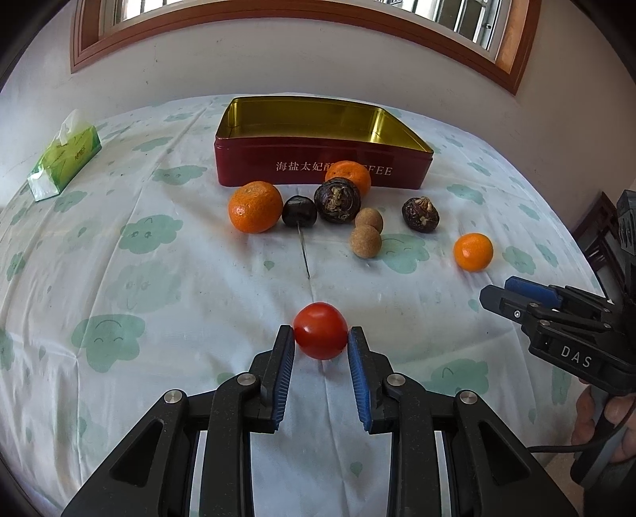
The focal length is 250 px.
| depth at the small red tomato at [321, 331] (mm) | 111 |
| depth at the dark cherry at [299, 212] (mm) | 183 |
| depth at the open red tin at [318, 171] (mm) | 226 |
